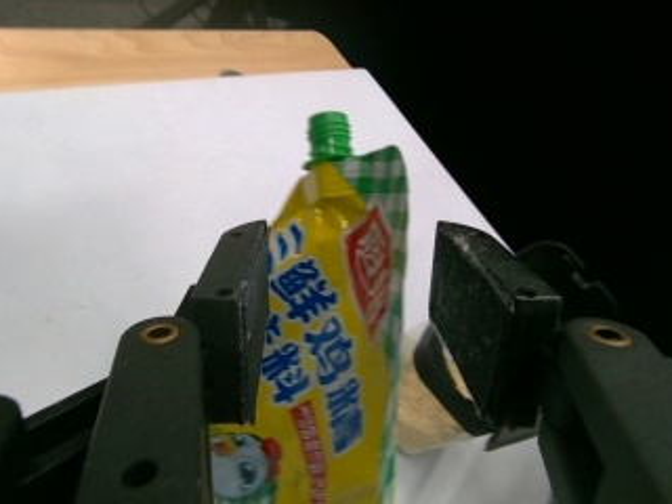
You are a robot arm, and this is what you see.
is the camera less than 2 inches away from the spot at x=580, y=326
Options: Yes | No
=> No
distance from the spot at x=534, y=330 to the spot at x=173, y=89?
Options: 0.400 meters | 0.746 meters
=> 0.400 meters
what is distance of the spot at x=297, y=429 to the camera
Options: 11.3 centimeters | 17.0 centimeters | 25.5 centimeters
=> 17.0 centimeters
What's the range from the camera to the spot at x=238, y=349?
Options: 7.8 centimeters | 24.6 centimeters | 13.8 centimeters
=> 7.8 centimeters
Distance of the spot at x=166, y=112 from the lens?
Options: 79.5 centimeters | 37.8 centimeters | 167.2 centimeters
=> 37.8 centimeters
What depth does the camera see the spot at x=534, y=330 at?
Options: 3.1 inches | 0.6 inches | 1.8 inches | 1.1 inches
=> 3.1 inches
